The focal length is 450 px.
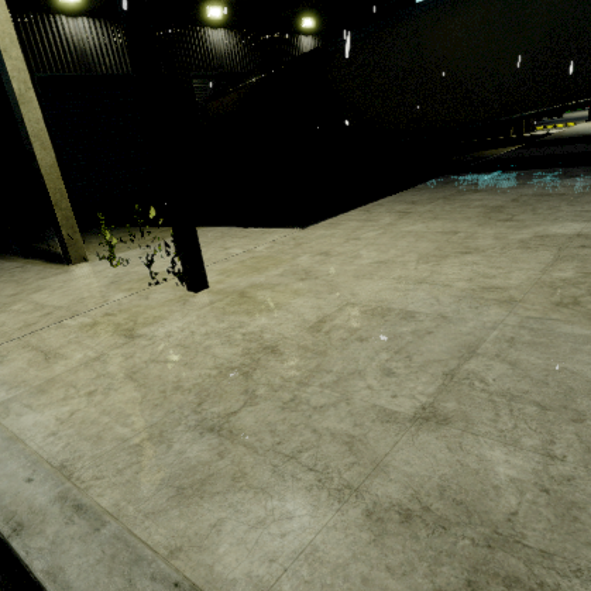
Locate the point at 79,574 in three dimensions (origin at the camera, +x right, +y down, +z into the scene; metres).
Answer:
(-0.79, 1.02, 1.58)

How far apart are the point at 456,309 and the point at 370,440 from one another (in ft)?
5.52

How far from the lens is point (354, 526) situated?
165 centimetres

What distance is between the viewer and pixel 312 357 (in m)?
3.01

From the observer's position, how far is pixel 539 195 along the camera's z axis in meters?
7.14

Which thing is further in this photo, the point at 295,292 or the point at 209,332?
the point at 295,292

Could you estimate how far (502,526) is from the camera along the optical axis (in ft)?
5.14

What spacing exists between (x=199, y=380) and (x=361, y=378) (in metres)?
1.06

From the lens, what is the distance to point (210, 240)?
7.39 m

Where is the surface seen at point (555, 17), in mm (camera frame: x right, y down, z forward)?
(4877, -5184, 8887)

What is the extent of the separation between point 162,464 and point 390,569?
1.19 meters

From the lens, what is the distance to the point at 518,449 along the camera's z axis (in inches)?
75.9

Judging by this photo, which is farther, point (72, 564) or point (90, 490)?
point (90, 490)

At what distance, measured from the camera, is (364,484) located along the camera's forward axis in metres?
1.85

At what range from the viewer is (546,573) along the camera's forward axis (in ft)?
4.54

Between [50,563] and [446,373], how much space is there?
2.12m

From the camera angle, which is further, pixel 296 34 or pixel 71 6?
pixel 296 34

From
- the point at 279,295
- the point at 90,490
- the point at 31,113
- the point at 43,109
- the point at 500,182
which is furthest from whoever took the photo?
the point at 43,109

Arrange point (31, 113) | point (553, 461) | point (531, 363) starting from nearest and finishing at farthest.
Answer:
1. point (553, 461)
2. point (531, 363)
3. point (31, 113)

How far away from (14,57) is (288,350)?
5.99 metres

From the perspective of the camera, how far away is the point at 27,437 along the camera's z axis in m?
2.55

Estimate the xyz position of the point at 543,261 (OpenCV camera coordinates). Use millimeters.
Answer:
(2279, -294, 4195)

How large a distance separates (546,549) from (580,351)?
4.94 feet
